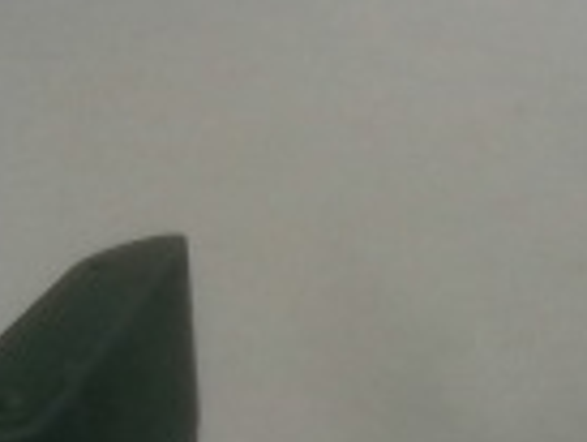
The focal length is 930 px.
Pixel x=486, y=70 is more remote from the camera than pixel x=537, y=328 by 1.5 inches.
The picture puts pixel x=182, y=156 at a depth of 7.6 inches.
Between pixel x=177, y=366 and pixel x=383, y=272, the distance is 3.0 inches.
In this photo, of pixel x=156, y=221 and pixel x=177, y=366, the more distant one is pixel x=156, y=221.
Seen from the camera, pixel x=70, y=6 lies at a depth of 9.2 inches.
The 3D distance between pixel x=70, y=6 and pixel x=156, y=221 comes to 3.0 inches.
